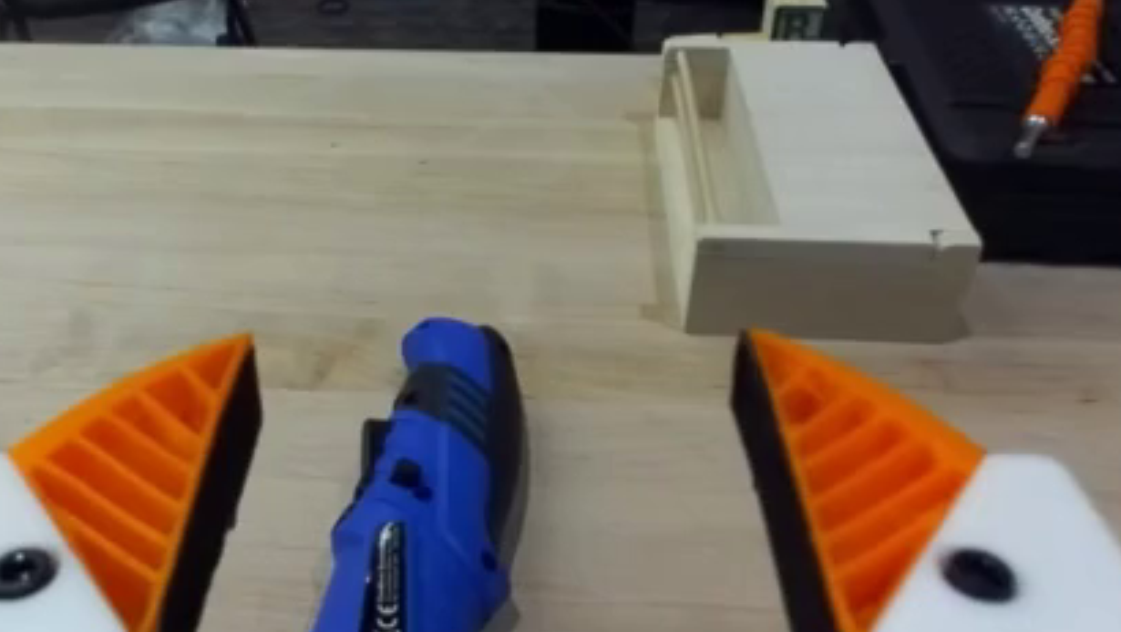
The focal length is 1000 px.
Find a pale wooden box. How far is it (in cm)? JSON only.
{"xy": [818, 242], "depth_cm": 40.1}
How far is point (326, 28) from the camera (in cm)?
281.5
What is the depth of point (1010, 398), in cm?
40.1
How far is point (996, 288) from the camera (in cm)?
45.6
